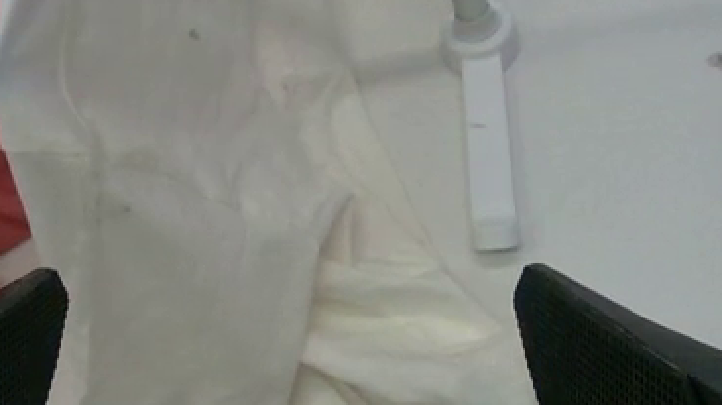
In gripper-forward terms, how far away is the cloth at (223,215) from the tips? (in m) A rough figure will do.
0.18 meters

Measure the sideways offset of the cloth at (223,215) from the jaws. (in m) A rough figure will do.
Left: 0.04 meters

